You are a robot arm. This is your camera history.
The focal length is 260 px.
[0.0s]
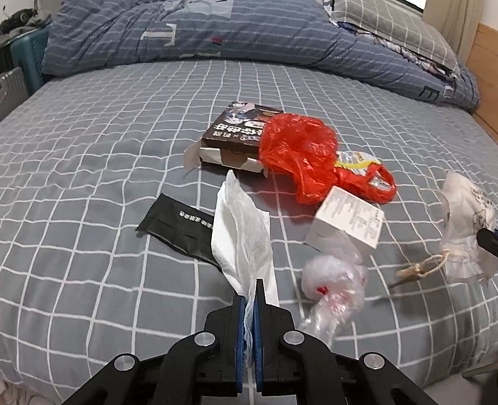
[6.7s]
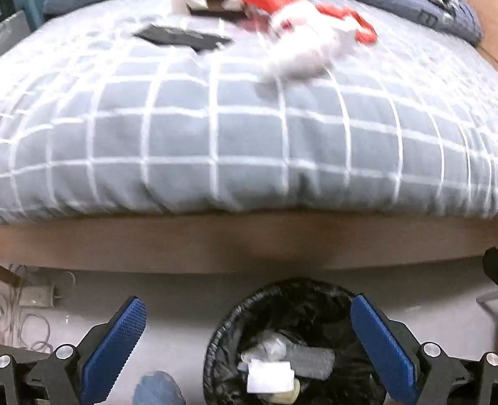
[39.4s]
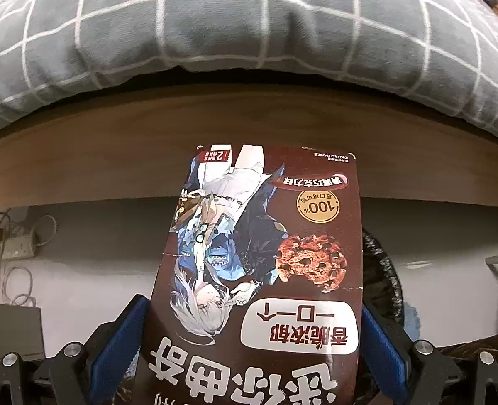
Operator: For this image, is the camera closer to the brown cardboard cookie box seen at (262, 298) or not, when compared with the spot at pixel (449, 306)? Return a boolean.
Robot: true
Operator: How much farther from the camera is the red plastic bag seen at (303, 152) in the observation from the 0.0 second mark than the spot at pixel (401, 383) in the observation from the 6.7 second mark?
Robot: 23.5 cm
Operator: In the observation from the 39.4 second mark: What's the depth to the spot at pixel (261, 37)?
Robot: 11.4 cm
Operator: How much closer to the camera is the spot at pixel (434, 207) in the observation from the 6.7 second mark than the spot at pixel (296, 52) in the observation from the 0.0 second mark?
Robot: 57.8 cm
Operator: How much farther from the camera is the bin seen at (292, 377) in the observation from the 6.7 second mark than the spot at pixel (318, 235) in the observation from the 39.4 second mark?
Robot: 32.0 cm
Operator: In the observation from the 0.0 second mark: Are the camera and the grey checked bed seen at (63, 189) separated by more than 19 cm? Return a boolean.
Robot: true
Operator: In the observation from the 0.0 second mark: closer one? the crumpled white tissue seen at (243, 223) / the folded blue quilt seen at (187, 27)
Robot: the crumpled white tissue
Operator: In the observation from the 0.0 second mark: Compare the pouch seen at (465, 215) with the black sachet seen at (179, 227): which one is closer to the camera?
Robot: the pouch
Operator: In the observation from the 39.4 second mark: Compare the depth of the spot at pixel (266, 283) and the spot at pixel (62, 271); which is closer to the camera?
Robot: the spot at pixel (266, 283)
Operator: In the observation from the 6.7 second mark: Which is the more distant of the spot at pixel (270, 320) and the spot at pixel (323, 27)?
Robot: the spot at pixel (270, 320)
